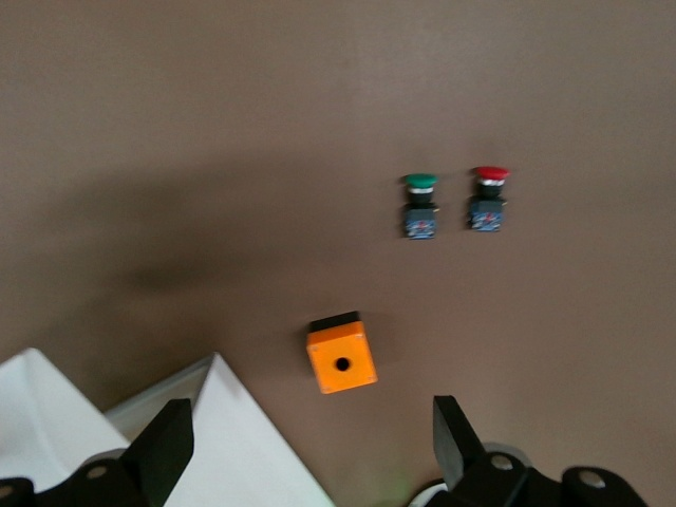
Input: Hey, is the orange box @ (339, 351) within 20 centimetres of your fingertips right now?
Output: nope
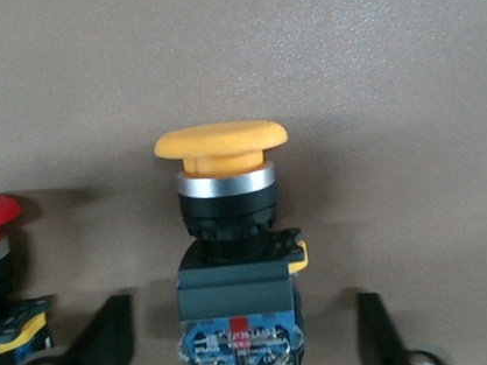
Input: Hey, is the yellow button @ (218, 148) within 5 centimetres of your fingertips right now?
Output: nope
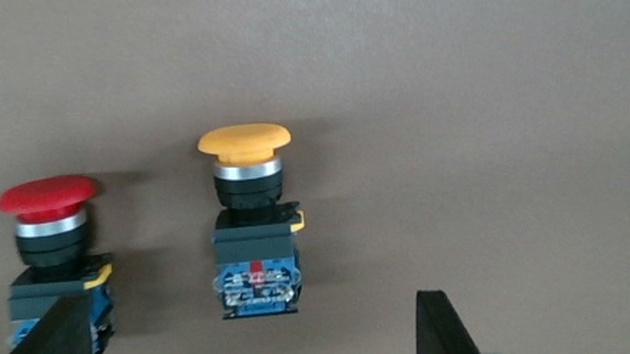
Input: Hey, is the yellow button within 20 centimetres of your fingertips right now?
Output: yep
